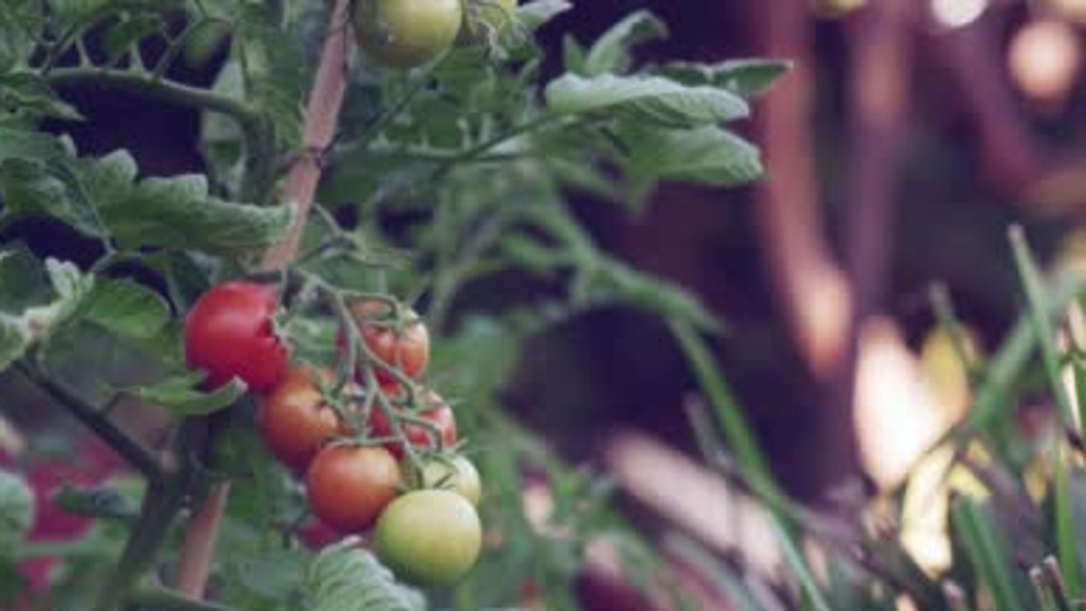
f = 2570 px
Query: does the cluster of cherry tomatoes seen at 353,426 sit further than 30 centimetres away from the lens
Result: Yes
Query: Give me the range from the camera to the ripe red tomato seen at 234,336. In centimeters, please. Just the number.
Result: 65.0
Query: How far back from the lens is the leaf stem seen at 97,423? In centimeters, please. Just the number.
Result: 67.8
Query: How far into the scene is the yellow-green tomato seen at 429,536, counting from the camera? In centimeters, please. Just the number.
Result: 63.8
Query: does point 299,153 sit further than 170 centimetres away from the lens
Result: No
Query: Tell me the distance from the camera to point 414,544. In centimeters, please. Just the number.
Result: 63.8
Query: how far the cluster of cherry tomatoes seen at 353,426 from the yellow-green tomato seen at 429,536
In centimeters, please. Just the number.
Result: 3.9
Query: depth of point 417,508
In centimeters, please. Just the number.
Result: 64.0
